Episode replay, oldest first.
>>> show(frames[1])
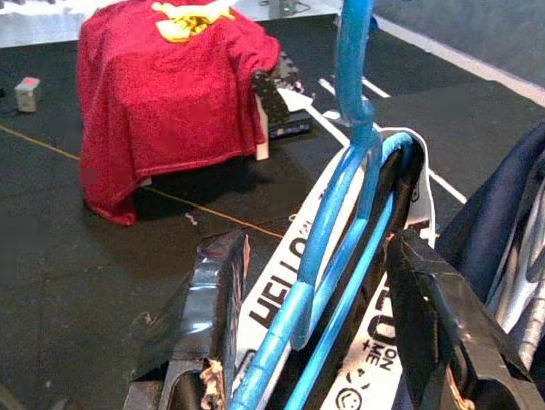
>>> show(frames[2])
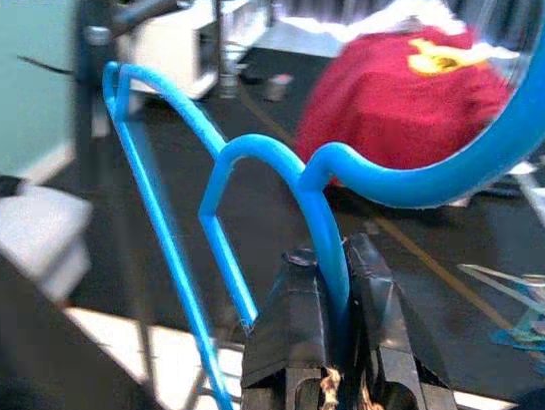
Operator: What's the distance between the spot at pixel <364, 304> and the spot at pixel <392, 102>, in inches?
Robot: Approx. 46.9 inches.
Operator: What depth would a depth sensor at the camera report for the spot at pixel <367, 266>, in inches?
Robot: Approx. 3.2 inches.
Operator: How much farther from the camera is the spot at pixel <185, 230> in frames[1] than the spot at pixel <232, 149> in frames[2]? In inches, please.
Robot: 41.2 inches.
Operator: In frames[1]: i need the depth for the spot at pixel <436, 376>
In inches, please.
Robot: Approx. 2.9 inches.
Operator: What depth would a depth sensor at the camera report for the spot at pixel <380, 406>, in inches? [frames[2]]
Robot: Approx. 2.6 inches.
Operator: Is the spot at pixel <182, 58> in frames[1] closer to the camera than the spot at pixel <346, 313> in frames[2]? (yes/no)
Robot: No.
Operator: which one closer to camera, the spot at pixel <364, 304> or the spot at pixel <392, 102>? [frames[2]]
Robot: The spot at pixel <364, 304>.
